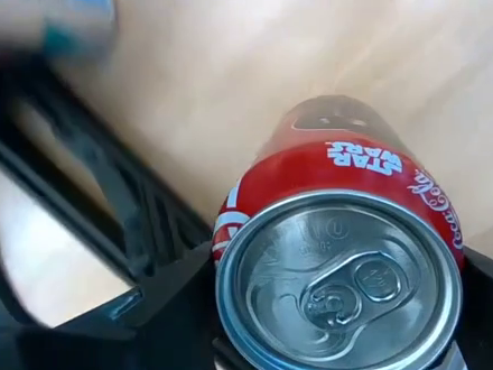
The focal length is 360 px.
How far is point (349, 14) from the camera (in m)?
0.206
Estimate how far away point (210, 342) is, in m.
0.092
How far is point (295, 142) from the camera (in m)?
0.091
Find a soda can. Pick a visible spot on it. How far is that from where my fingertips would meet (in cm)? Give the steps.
Where the fingertips would meet: at (318, 258), depth ≈ 11.0 cm
Soda can: at (337, 248), depth ≈ 8.1 cm
Ahead = object depth - fingertip depth = 8.1 - 11.0 = -2.9 cm
Right of the fingertips ≈ 0.2 cm
Down from the fingertips ≈ -0.7 cm
Total distance = √(ahead² + right² + down²) = √((-2.9)² + 0.2² + (-0.7)²) = 3.0 cm
